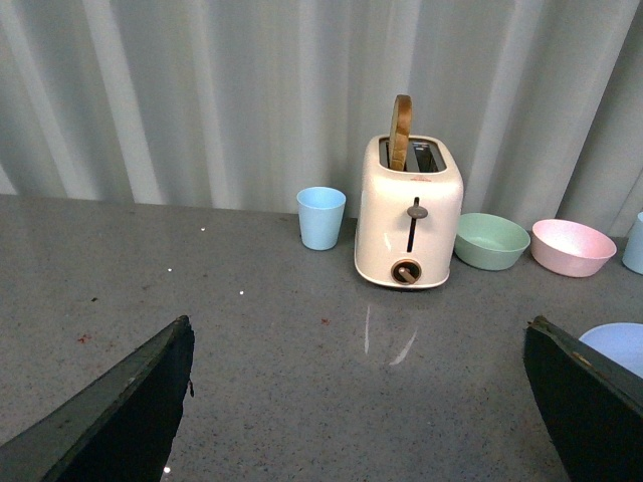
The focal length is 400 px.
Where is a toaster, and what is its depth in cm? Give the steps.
Pixel: (409, 206)
Edge pixels: (359, 206), (458, 217)
Apparent size = sqrt((458 - 359)^2 + (217 - 206)^2) = 100 px
Actual size: about 12.7 cm
Distance from the camera = focal length * actual size / apparent size = 400 * 12.7 / 100 = 50.8 cm
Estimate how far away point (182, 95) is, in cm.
68.0
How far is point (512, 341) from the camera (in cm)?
49.0
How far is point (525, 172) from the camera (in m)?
0.676
